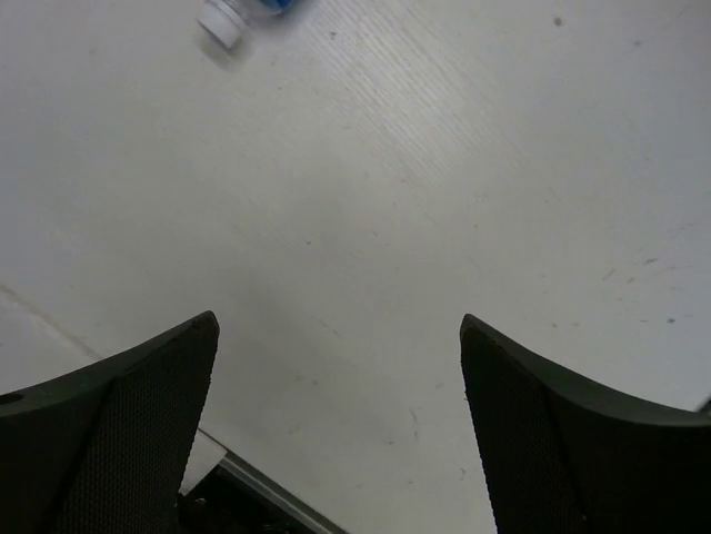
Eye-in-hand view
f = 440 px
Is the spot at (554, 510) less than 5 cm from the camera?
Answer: Nope.
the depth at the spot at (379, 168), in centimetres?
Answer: 37.3 cm.
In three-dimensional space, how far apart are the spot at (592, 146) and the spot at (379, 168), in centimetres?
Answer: 19.3 cm.
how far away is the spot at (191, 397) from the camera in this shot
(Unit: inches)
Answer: 5.0 in.
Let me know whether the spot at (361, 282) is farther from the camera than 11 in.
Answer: Yep.
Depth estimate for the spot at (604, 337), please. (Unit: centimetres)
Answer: 42.6 cm.
